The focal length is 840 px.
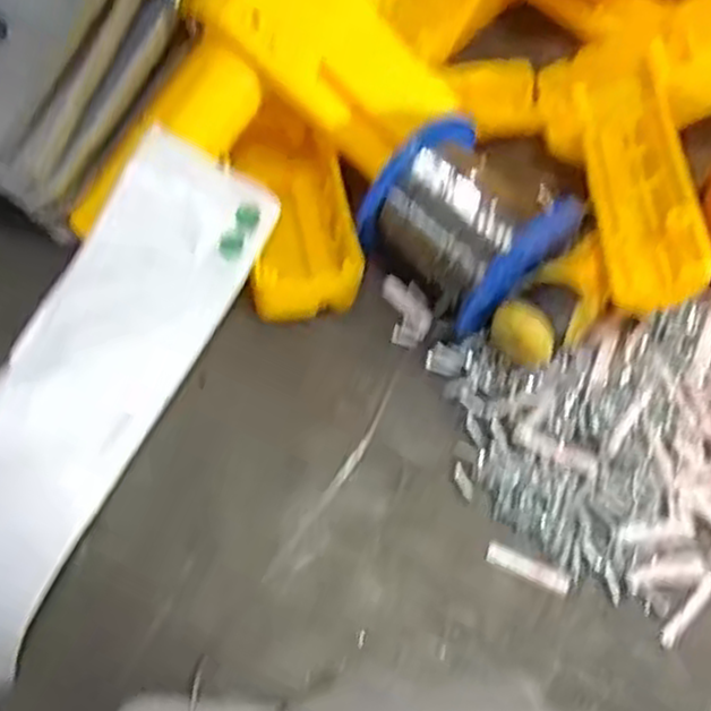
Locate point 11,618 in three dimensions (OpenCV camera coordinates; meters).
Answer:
(-0.120, 0.092, 0.273)

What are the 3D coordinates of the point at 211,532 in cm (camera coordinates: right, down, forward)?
(-5.6, 6.9, 31.2)

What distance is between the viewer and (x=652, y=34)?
1.340ft

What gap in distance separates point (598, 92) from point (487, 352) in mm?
147

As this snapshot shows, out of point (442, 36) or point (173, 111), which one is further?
point (442, 36)

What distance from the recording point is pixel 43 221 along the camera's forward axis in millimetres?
359

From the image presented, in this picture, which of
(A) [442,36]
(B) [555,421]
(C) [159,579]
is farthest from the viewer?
(A) [442,36]

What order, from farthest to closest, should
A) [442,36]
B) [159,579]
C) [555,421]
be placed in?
[442,36] > [555,421] > [159,579]

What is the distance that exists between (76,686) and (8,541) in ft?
0.19

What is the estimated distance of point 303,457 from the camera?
328mm

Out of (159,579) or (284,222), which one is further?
(284,222)

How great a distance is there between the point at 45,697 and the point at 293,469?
0.13 meters

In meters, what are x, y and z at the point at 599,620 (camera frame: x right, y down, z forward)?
(0.088, 0.099, 0.311)

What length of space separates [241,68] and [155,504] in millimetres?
177

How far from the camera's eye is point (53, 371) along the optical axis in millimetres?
309

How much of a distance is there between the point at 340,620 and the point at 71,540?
0.338 feet

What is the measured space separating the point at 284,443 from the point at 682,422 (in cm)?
15.5

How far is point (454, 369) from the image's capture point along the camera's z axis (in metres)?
0.35

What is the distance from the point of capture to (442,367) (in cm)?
35.3

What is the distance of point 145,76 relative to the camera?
352mm

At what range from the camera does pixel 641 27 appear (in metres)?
0.41

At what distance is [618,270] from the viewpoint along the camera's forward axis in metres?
0.34

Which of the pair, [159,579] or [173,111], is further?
[173,111]
